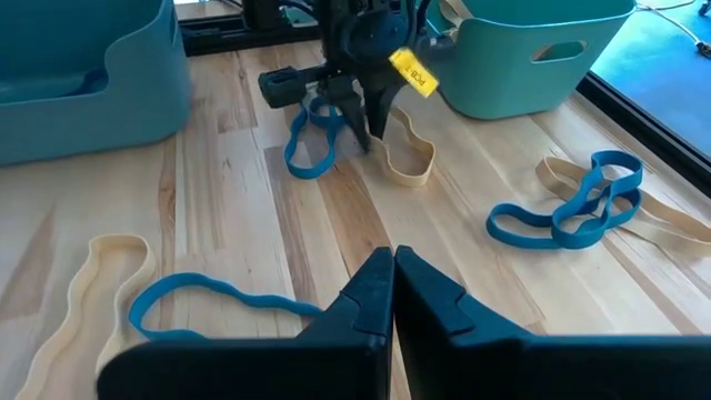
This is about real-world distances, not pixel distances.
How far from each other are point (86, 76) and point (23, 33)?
0.213ft

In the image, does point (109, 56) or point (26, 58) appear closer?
point (109, 56)

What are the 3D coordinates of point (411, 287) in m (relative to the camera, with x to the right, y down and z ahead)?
(0.011, 0.019, 0.079)

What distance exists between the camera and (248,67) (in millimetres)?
484

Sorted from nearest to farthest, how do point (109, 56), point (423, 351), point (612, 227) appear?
1. point (423, 351)
2. point (109, 56)
3. point (612, 227)

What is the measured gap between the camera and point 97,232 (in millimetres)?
306

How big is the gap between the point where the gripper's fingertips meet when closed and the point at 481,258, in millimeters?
215

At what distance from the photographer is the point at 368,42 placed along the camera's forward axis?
275mm

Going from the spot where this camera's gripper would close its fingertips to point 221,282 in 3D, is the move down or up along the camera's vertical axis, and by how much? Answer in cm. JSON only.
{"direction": "down", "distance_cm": 4.3}

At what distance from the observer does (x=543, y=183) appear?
0.355m

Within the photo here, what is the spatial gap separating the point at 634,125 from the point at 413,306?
1.503 feet

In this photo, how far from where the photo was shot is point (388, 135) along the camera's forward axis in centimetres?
40.0

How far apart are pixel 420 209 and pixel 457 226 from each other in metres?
0.036

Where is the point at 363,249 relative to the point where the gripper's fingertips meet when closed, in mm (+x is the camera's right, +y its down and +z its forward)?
(-10, 23, 195)

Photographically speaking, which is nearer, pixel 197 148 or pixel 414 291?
pixel 414 291

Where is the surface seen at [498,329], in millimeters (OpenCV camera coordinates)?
(22, 22, 60)

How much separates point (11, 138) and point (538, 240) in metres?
0.473

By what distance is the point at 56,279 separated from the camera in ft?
0.911

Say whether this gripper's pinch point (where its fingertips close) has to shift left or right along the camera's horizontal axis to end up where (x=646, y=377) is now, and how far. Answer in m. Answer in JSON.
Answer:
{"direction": "right", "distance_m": 0.017}

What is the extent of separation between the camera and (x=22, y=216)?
315 mm

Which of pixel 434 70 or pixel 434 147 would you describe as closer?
pixel 434 147

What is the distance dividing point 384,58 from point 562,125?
0.261 meters

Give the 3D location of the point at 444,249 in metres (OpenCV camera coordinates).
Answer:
(0.070, 0.042, 0.307)

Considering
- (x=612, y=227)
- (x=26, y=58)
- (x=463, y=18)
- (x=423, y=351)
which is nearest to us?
(x=423, y=351)

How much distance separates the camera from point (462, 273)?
292mm

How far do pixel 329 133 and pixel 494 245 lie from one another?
0.633ft

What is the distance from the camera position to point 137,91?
32.4 cm
